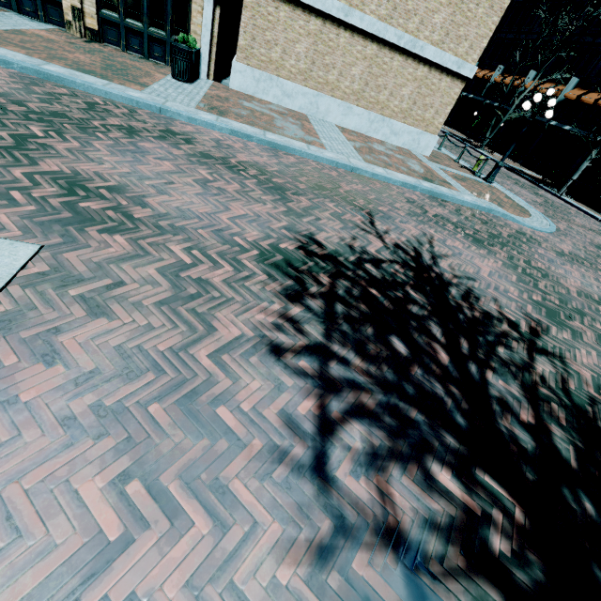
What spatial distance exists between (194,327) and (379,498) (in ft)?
6.68

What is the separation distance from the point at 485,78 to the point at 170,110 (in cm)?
4054

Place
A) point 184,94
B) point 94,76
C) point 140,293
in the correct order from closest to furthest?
point 140,293
point 94,76
point 184,94

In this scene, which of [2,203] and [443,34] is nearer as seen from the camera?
[2,203]

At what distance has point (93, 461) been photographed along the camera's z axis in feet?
5.93

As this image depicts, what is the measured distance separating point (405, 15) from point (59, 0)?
1169 cm

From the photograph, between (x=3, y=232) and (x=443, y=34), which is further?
(x=443, y=34)

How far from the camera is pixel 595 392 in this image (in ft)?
13.2

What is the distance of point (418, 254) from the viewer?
5.59m

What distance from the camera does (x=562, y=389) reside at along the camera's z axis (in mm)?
3836

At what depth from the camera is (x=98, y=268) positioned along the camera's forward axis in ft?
9.68

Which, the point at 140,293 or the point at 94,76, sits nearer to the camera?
the point at 140,293

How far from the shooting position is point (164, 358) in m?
2.45

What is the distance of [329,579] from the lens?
173cm

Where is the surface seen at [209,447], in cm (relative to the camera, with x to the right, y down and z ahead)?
(-62, 101, 206)

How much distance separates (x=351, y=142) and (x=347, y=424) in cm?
1108

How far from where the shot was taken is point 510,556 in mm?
2135

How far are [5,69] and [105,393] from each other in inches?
321

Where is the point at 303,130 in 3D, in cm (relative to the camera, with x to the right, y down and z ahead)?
(11, -561, 995)

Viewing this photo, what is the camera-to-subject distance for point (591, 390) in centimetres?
401

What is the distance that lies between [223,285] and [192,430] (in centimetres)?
164

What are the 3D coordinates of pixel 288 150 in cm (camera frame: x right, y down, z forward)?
(-31, -395, 793)

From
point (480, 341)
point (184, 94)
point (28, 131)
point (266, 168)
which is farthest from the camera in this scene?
point (184, 94)
